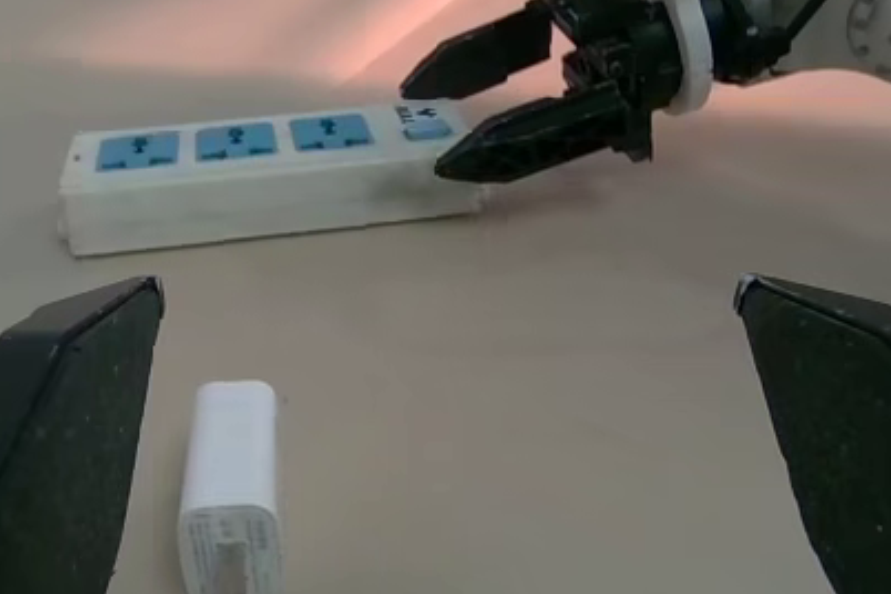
1. If a report wrongly lists one of the charger or the power strip as the larger, which one does it list?
The charger
2. Which direction of camera yaw, right or left, would bring the charger closer to the middle of the image?
Left
3. Were the two exactly the same model, which would appear bigger in this gripper's view, the power strip or the charger?
The charger
4. If a robot cleared objects in order of distance from the camera, farthest first, would the charger be cleared before the power strip?
No
5. Suppose the right arm holds the charger and the left arm holds the power strip, each across its width. Which arm has its fingers farther apart, left arm or right arm?
Left arm
